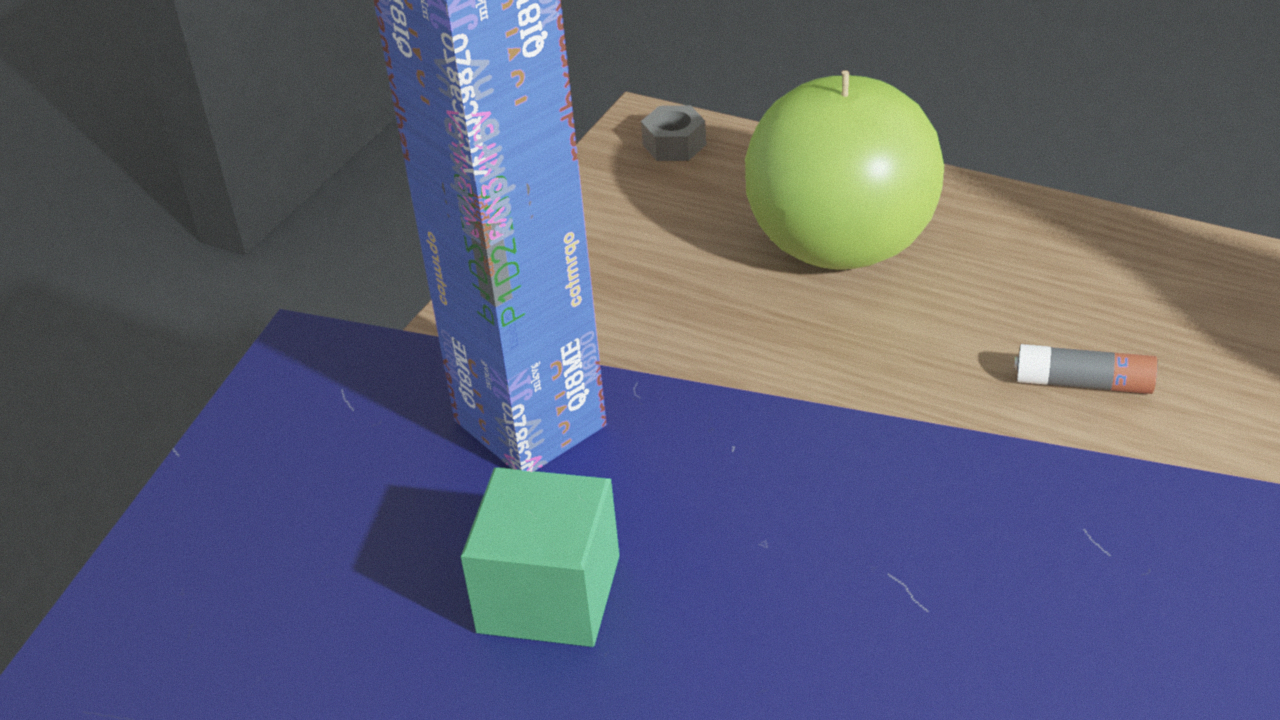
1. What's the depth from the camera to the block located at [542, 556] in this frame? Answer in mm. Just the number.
515
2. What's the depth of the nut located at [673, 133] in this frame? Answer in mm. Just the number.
740
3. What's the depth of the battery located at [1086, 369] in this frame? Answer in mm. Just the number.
607
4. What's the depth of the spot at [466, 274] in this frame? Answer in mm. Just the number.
549
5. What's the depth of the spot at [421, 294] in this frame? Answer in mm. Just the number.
1813
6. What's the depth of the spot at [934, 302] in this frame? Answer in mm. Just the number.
660
